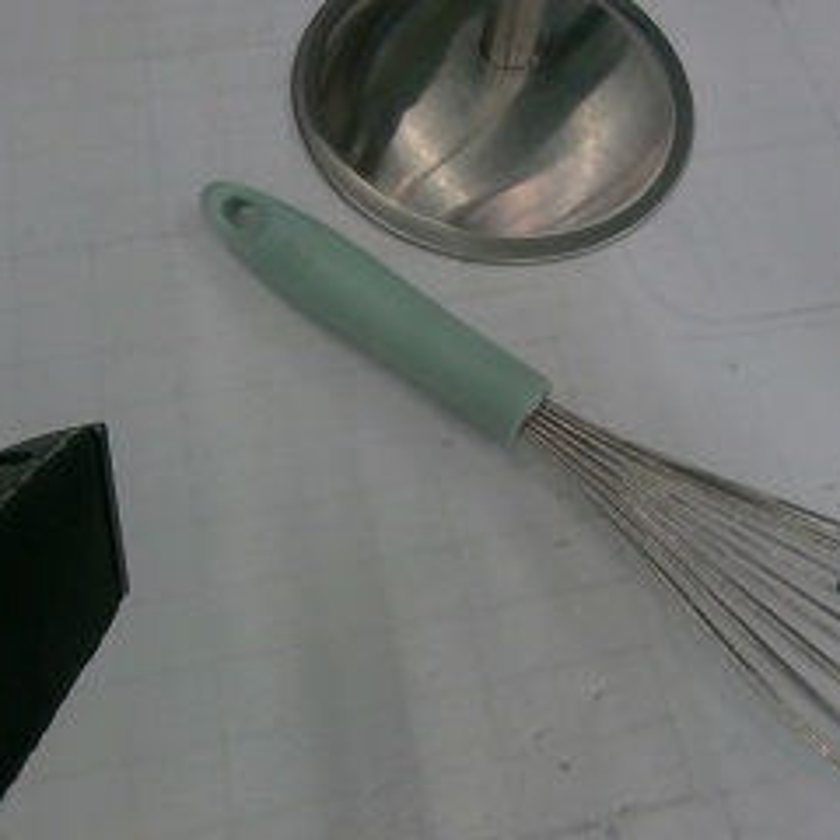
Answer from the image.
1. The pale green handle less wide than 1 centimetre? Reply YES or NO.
NO.
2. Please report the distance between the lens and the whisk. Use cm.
~22.4 centimetres.
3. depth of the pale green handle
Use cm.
~22.8 centimetres.
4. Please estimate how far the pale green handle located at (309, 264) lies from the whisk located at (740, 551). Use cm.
~15.4 centimetres.
